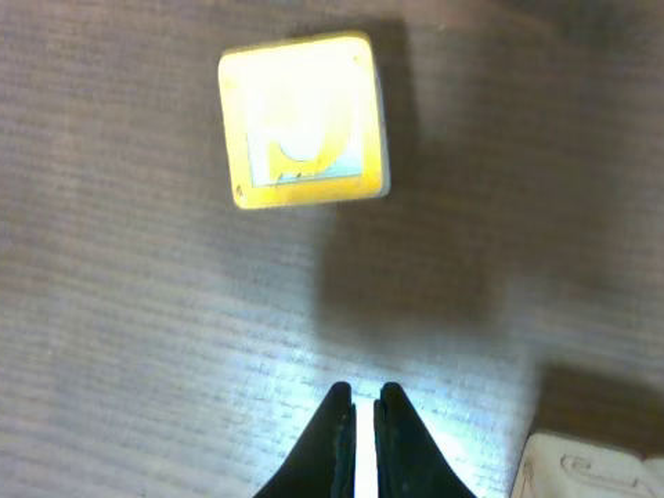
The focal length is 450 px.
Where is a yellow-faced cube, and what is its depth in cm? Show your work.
Position in the image: (298, 83)
Opposite edges: (294, 41), (312, 202)
Span in pixels = √((312 − 294)² + (202 − 41)²) = 162 px
Real span ≈ 3.1 cm
Depth = focal length × real span / span in pixels = 450 × 3.1 / 162 = 8.6 cm
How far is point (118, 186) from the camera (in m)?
0.125
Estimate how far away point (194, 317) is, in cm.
12.7
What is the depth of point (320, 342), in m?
0.123
